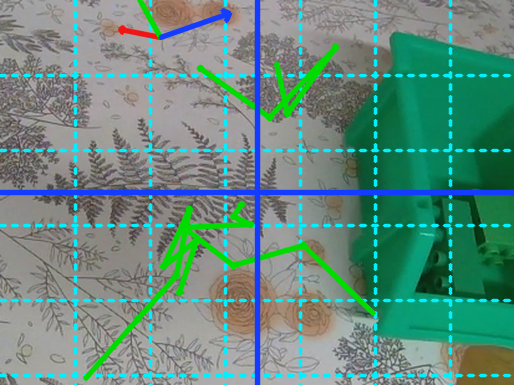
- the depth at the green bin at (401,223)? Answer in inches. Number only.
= 10.4
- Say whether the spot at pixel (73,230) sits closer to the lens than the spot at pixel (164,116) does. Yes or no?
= Yes.
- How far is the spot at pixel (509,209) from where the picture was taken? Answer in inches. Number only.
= 13.1
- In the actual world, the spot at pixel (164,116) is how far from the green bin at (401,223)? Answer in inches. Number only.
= 6.7
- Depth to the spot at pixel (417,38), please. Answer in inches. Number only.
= 12.6
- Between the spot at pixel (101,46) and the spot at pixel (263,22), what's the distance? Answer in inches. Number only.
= 5.4
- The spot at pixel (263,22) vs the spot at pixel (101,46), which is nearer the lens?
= spot at pixel (101,46)
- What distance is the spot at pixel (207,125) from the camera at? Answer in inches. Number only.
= 13.4
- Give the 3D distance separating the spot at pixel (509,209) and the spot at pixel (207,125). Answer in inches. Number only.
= 8.2
